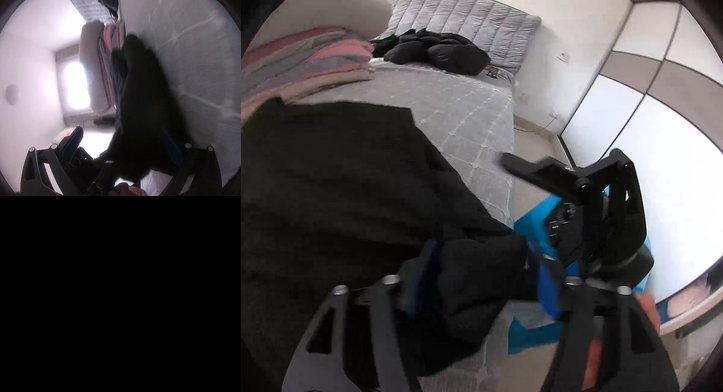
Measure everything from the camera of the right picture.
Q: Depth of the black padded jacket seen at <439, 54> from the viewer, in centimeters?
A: around 78.6 cm
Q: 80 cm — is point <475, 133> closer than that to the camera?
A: yes
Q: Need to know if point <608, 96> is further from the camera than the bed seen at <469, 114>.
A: yes
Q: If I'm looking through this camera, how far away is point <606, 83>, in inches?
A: around 42.5 in
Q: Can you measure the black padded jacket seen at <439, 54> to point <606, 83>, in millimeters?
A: around 1324 mm
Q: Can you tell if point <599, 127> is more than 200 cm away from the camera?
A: no
